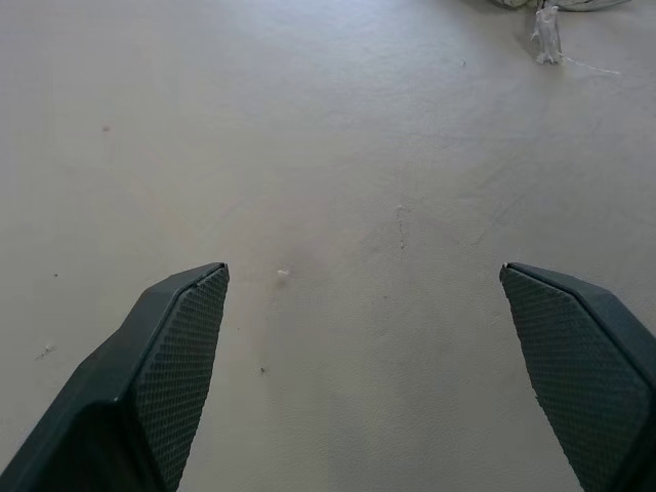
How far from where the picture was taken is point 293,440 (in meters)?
0.105

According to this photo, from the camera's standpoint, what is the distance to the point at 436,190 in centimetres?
14.8

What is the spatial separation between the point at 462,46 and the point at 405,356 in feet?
0.483

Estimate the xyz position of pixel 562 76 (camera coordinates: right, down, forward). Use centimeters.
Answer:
(10.1, -7.4, 17.2)

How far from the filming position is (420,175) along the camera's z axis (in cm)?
15.2

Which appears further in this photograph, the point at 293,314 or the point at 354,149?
the point at 354,149

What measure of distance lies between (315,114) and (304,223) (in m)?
0.054

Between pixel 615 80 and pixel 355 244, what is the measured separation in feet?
0.446

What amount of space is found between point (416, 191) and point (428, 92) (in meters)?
0.053

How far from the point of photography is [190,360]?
7.5 cm

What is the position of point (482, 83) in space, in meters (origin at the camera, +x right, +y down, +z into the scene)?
(0.066, -0.071, 0.173)

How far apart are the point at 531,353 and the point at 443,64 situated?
0.140 m

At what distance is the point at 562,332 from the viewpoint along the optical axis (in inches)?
3.02

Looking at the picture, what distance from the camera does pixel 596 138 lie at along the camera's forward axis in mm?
155

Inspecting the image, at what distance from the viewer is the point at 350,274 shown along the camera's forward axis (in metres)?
0.134

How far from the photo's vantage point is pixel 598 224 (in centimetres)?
13.6

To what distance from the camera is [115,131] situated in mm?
168

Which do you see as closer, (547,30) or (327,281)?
(327,281)

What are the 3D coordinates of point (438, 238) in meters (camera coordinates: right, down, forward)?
(0.038, -0.004, 0.138)

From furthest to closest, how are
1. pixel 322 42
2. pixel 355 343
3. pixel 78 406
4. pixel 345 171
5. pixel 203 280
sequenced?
pixel 322 42
pixel 345 171
pixel 355 343
pixel 203 280
pixel 78 406

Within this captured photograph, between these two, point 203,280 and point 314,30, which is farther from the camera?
point 314,30

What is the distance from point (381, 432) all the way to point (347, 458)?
11 millimetres

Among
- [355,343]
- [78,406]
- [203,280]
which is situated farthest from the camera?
[355,343]
